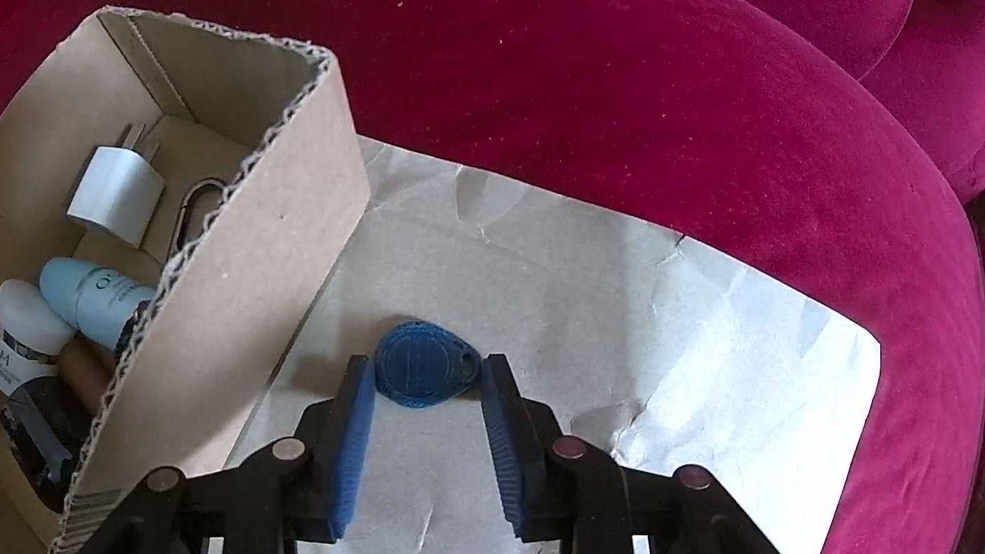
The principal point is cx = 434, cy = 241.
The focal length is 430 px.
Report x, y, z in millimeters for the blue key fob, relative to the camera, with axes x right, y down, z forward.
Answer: (-1, 32, 122)
